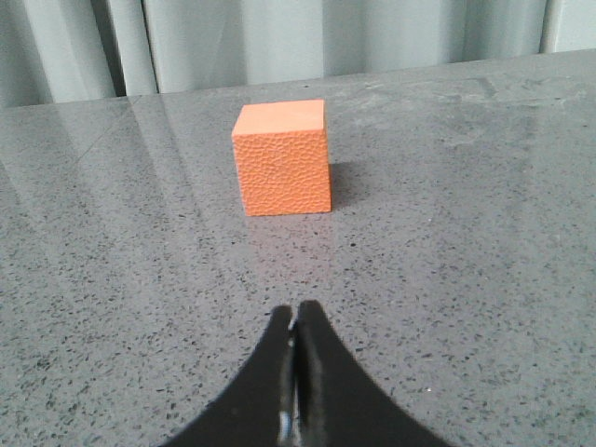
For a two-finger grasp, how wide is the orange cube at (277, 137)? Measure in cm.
5.9 centimetres
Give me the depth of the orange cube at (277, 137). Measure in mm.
282 millimetres
